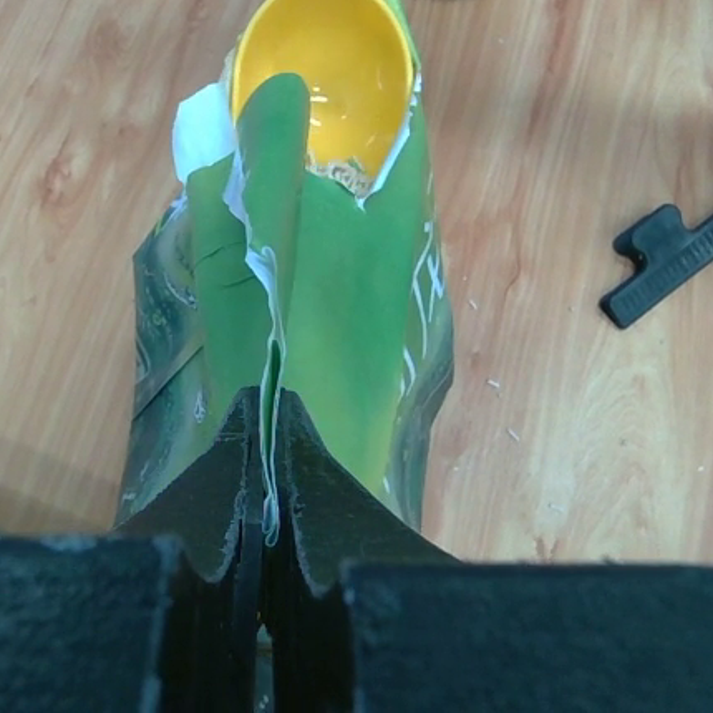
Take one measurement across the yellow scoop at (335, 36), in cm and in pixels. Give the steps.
Actual size ≈ 5.3 cm
Opposite edges: (264, 2), (412, 73)
Apparent size = √((412 − 264)² + (73 − 2)²) = 164 px
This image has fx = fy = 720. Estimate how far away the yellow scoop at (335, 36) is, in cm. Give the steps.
Distance from the camera = focal length × actual size / apparent size = 720 × 5.3 / 164 = 23.3 cm
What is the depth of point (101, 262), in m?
0.46
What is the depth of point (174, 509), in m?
0.09
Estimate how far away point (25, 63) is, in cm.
52.2
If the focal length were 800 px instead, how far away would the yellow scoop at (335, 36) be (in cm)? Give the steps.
Distance from the camera = focal length × actual size / apparent size = 800 × 5.3 / 164 = 25.9 cm
